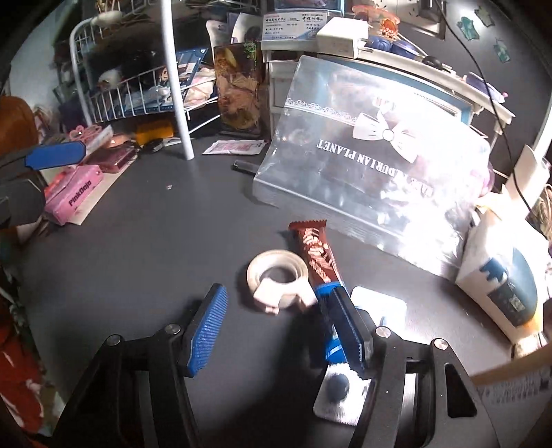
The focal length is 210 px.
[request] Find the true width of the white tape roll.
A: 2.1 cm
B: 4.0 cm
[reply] B
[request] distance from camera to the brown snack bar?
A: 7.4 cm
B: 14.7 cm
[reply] B
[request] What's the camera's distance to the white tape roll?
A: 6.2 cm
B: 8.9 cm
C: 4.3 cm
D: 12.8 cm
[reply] D
